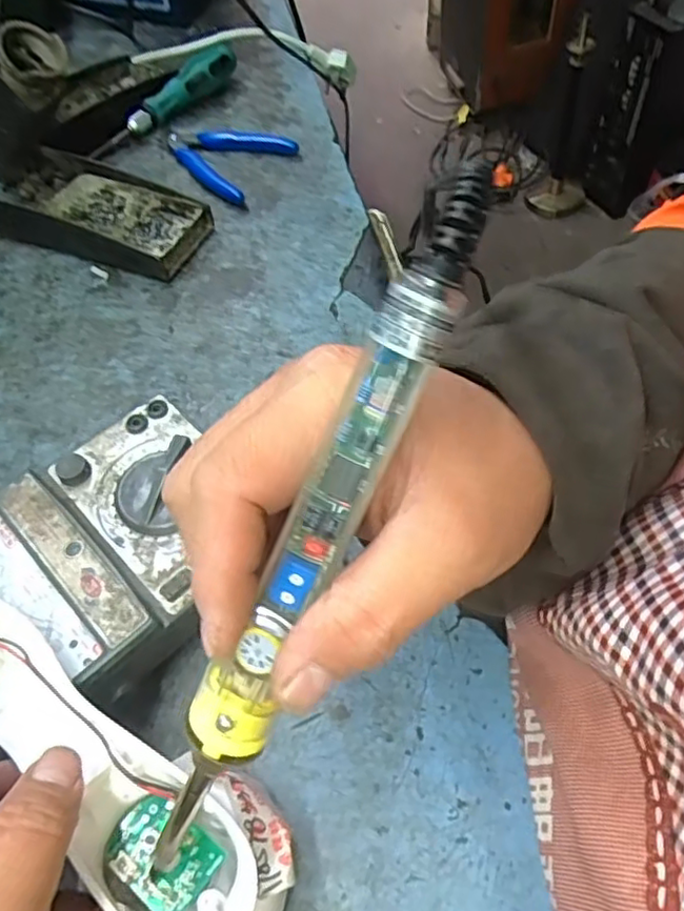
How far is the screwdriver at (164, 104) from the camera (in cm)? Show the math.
Opposite edges: (89, 155), (233, 72)
Real size parallel to the image plane: about 14.6 cm
Apparent size = sqrt((233 - 89)^2 + (155 - 72)^2) = 166 px
Focal length: about 670 px
Depth = focal length * real size / apparent size = 670 * 14.6 / 166 = 58.9 cm
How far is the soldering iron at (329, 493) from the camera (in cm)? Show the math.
Opposite edges: (482, 160), (162, 871)
Real size parallel to the image plane: about 20.8 cm
Apparent size = sqrt((482 - 162)^2 + (871 - 160)^2) = 780 px
Depth = focal length * real size / apparent size = 670 * 20.8 / 780 = 17.9 cm
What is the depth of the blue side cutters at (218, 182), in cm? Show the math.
Opposite edges: (167, 143), (299, 153)
Real size parallel to the image plane: about 11.0 cm
Apparent size = sqrt((299 - 167)^2 + (153 - 143)^2) = 132 px
Depth = focal length * real size / apparent size = 670 * 11.0 / 132 = 55.8 cm
